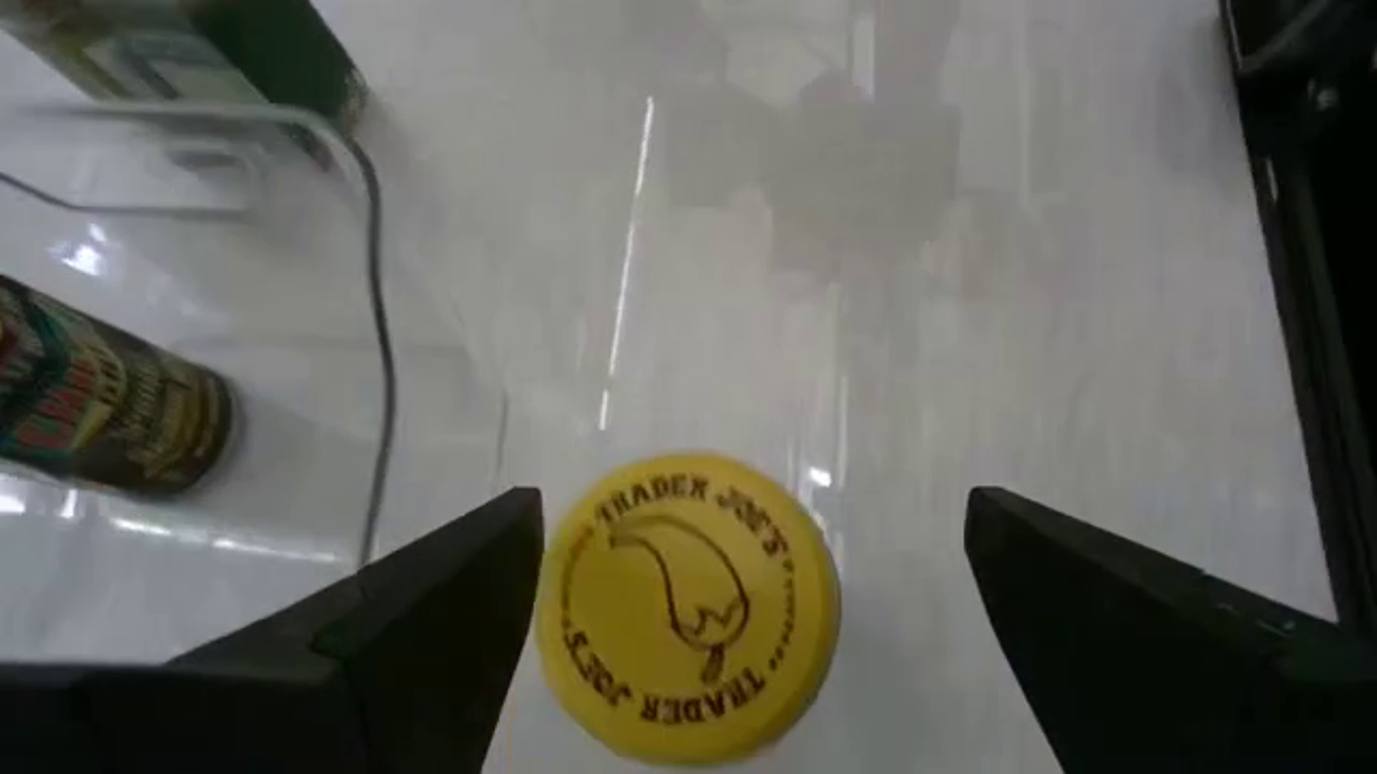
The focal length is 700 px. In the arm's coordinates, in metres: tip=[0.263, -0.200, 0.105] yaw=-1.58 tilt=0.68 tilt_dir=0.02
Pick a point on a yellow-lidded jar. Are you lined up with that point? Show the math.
Yellow-lidded jar: pixel (693, 609)
Where the gripper would land if lowered straight down: (758, 517)
Error right in the picture: about -0.010 m
Error up in the picture: about -0.013 m
Picture right, in the arm's axes = (cos(yaw), sin(yaw)) = (cos(-1.58), sin(-1.58)) = (-0.009, -1.000)
Picture up, in the arm's axes = (-sin(yaw), cos(yaw)) = (1.000, -0.009)
Move = error right * picture right + error up * picture up = -0.010 * (-0.009, -1.000) + (-0.013) * (1.000, -0.009) = (-0.013, 0.010) m
Goal = tip + move = (0.263, -0.200) + (-0.013, 0.010) = (0.250, -0.190) m
Length of the move = sqrt((-0.013)^2 + 0.010^2) = 0.016 m
Lined up (within 0.02 m)? 0.016 < 0.02, so yes
